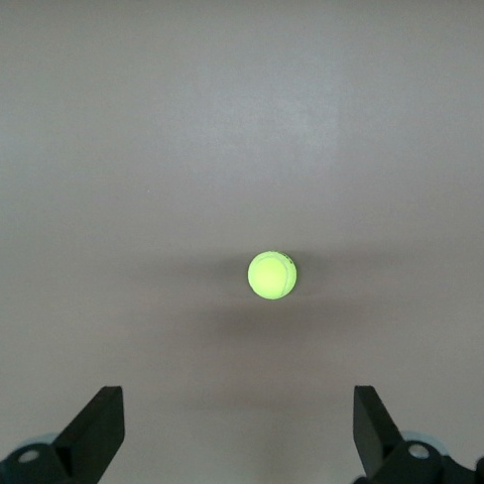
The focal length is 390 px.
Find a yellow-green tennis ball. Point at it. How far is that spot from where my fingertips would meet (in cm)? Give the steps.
Where the fingertips would meet: at (239, 394), depth ≈ 16.4 cm
Yellow-green tennis ball: at (271, 271), depth ≈ 48.6 cm
Ahead = object depth - fingertip depth = 48.6 - 16.4 = 32.2 cm
Right of the fingertips ≈ 2.0 cm
Down from the fingertips ≈ -3.1 cm
Distance = sqrt(ahead^2 + right^2 + down^2) = sqrt(32.2^2 + 2.0^2 + (-3.1)^2) = 32.4 cm
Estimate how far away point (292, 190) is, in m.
0.545
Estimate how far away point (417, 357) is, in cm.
57.4
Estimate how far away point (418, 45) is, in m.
0.507
